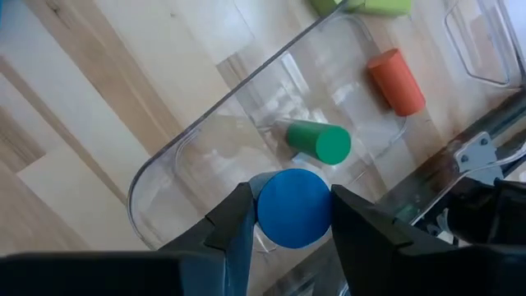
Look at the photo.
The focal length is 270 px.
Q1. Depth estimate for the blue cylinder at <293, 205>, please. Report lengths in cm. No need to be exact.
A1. Around 10 cm.

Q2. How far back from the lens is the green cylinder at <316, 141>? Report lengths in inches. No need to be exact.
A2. Around 8 in.

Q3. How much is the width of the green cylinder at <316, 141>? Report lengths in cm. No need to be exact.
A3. Around 3 cm.

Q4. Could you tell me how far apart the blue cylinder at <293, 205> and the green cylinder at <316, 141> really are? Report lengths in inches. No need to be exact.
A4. Around 4 in.

